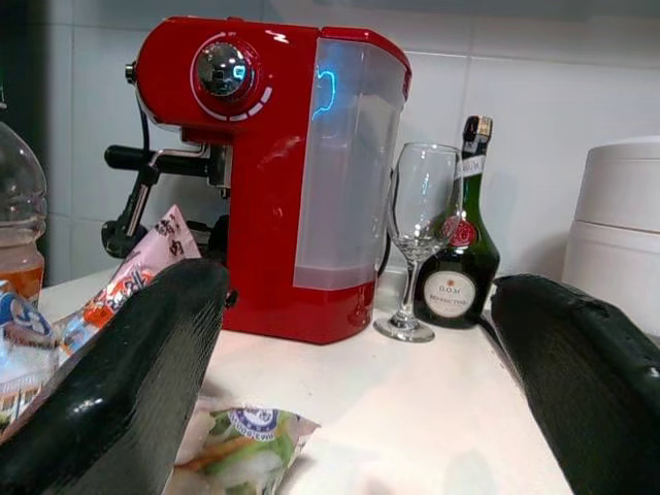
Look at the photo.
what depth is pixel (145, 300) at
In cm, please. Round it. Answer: 7 centimetres
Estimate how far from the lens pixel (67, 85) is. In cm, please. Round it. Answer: 60 centimetres
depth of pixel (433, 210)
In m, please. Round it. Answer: 0.41 metres
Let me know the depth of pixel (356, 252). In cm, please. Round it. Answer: 39 centimetres
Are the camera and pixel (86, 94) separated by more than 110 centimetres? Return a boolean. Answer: false
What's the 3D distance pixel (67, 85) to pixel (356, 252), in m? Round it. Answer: 0.52 metres
